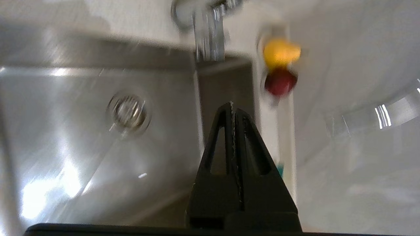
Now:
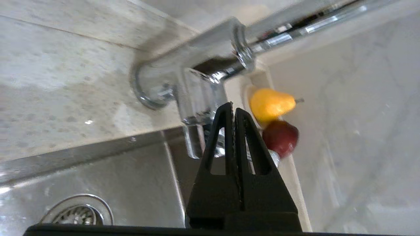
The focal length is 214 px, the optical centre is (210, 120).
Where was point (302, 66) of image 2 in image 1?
[317, 22]
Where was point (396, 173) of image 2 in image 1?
[370, 123]
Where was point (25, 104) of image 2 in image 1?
[120, 16]
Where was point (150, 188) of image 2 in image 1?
[178, 102]
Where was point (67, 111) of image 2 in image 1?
[136, 23]
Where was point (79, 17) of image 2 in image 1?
out of view
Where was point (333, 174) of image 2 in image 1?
[320, 118]
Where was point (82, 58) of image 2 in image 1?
out of view
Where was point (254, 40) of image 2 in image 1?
out of view
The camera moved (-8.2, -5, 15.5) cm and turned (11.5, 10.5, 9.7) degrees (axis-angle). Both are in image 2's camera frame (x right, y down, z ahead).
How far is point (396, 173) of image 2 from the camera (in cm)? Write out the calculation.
Match in image 1: (370, 123)
Lens distortion: small
Without the rotation = (370, 123) rotated by (-11.5, -10.5, -9.7) degrees = (319, 142)
Parallax in x = 319 - 396 = -77 px
Pixels from centre = 319 - 210 = 109 px
Depth = (focal length * move right - pixels from centre * move ahead) / parallax = (214 * (-8.2) - 109 * 15.5) / (-77) = (-1754.8 - 1689.5) / (-77) = -3444.3 / (-77) = 44.7 cm
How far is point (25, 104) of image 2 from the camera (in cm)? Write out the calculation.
Match in image 1: (120, 16)
Lens distortion: small
Without the rotation = (120, 16) rotated by (-11.5, -10.5, -9.7) degrees = (64, 77)
Parallax in x = 64 - 25 = 39 px
Pixels from centre = 64 - 210 = -146 px
Depth = (focal length * move right - pixels from centre * move ahead) / parallax = (214 * (-8.2) - (-146) * 15.5) / 39 = (-1754.8 - (-2263)) / 39 = 508.2 / 39 = 13.0 cm
